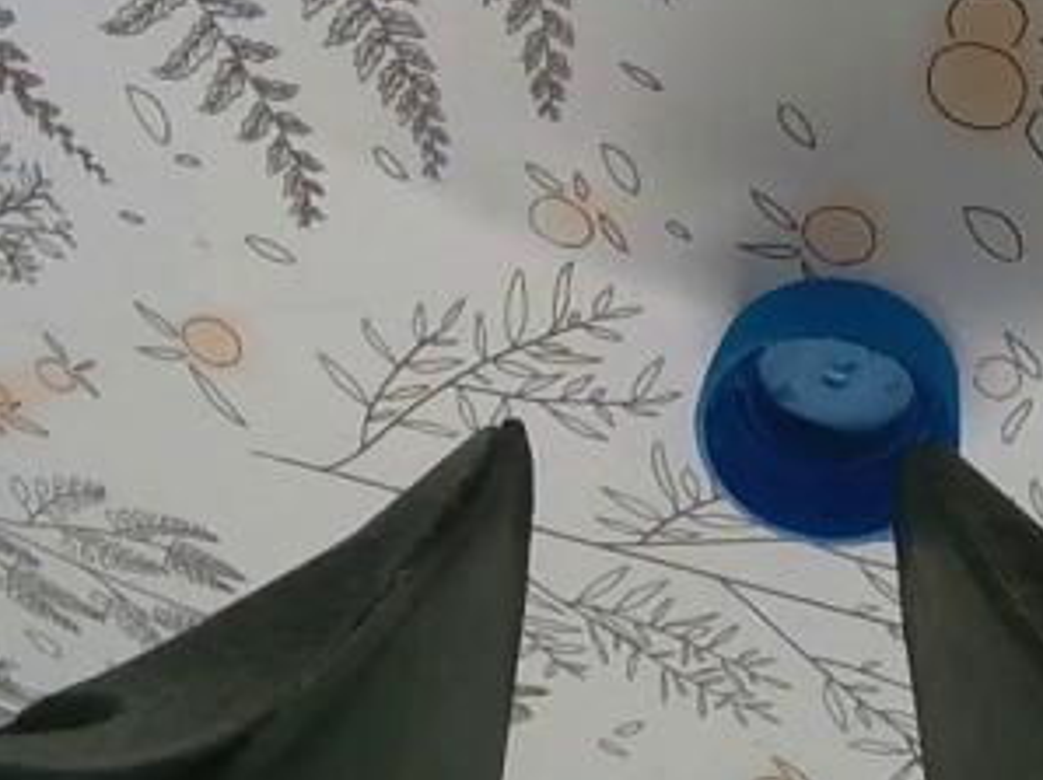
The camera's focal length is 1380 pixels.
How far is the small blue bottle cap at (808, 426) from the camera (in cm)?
16.3
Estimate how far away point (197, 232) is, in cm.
18.0
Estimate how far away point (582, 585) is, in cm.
19.7
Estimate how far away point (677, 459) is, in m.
0.183
